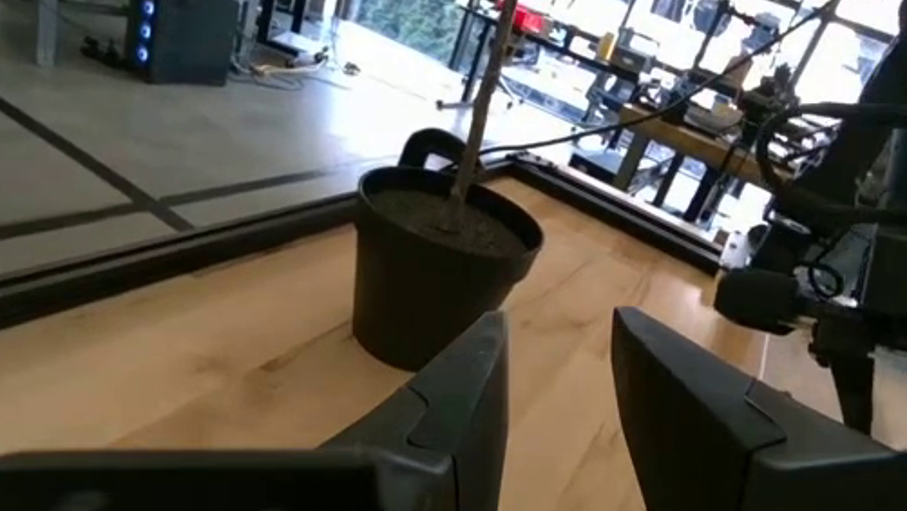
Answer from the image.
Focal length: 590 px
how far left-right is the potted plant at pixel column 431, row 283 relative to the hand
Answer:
2.0 in left
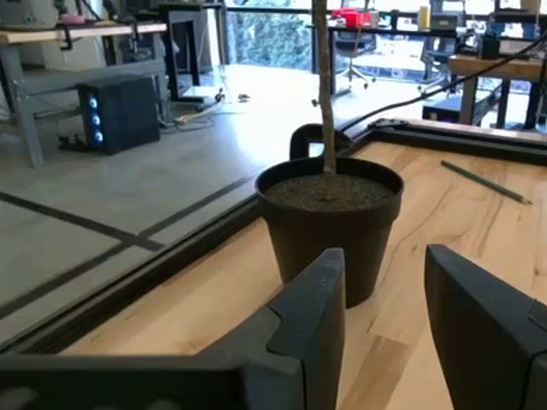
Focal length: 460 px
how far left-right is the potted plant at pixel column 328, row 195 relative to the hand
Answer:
0.8 in left
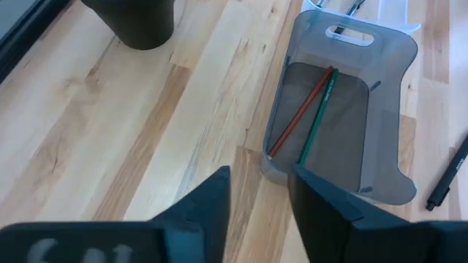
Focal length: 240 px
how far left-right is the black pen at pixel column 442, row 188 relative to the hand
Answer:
9.4 in right
